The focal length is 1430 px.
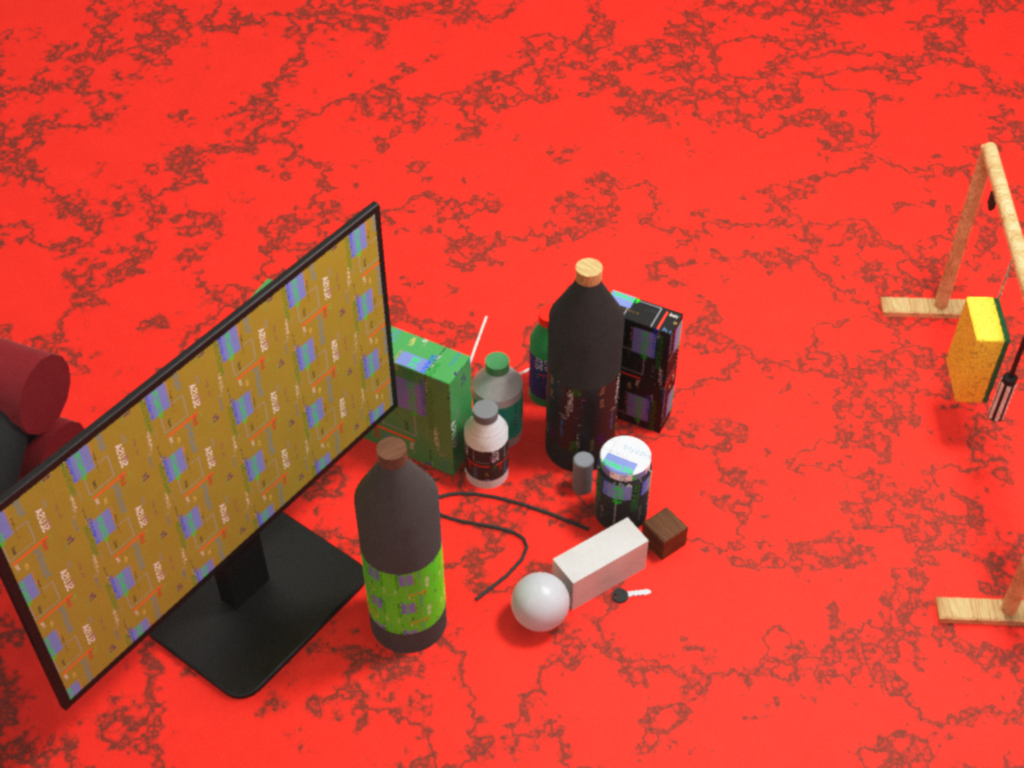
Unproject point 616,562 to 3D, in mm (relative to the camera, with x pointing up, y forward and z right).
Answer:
(-205, 1647, 120)

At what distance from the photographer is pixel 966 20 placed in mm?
2463

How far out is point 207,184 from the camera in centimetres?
217.4

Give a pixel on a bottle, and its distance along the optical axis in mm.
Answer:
[401,550], 1475 mm

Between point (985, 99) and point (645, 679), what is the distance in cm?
122.9

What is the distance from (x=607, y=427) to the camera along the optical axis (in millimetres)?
1751

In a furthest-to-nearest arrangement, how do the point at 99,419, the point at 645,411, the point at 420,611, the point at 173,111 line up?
1. the point at 173,111
2. the point at 645,411
3. the point at 420,611
4. the point at 99,419

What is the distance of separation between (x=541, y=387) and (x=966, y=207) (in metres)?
0.593

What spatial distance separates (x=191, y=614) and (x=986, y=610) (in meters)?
0.913

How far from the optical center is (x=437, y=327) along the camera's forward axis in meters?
1.969

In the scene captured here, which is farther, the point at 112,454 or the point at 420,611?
the point at 420,611

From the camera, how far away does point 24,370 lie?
1486 mm

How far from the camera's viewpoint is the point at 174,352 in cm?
193.8

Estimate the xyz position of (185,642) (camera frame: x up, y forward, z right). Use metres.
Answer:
(-0.293, 1.620, -0.369)

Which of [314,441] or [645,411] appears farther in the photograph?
[645,411]

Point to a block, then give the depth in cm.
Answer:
(601, 562), 163.8 cm

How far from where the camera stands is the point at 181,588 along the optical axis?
1.513 metres

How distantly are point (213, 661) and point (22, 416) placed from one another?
0.346m

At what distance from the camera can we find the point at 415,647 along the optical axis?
1.615m
